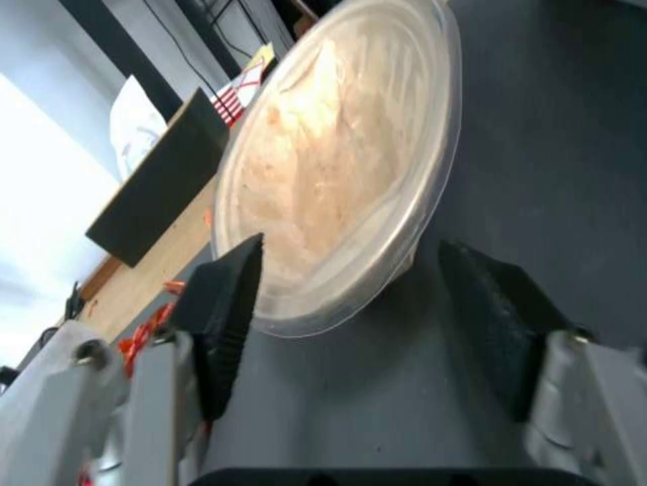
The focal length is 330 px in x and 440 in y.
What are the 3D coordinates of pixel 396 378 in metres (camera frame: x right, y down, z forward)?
(0.034, 0.048, 0.157)

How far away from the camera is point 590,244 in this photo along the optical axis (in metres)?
0.13

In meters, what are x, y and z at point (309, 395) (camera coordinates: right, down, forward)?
(-0.010, 0.064, 0.185)

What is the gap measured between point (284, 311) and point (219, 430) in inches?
4.74

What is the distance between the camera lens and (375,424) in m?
0.15

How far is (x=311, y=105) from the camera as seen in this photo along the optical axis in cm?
24.4

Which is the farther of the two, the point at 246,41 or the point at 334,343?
the point at 246,41

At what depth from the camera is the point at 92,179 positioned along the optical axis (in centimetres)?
56.9

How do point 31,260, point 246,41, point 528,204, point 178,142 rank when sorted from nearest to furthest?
point 528,204, point 178,142, point 31,260, point 246,41

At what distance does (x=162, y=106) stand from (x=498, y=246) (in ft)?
2.37

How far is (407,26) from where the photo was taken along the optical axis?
18.6 centimetres

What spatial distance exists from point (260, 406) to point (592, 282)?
0.580 feet

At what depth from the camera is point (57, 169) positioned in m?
0.53

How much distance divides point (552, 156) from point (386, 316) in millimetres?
100

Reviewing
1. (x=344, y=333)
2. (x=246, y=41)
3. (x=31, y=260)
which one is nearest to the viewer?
(x=344, y=333)

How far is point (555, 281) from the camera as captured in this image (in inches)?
5.18

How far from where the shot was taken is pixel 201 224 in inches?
17.43

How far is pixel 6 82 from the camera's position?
49.7 cm

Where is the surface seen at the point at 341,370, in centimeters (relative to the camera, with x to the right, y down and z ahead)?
(0.8, 5.1, 18.0)

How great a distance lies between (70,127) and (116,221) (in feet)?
0.58

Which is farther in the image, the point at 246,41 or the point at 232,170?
the point at 246,41

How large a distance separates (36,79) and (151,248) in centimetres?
28.6

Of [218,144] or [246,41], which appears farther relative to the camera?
[246,41]
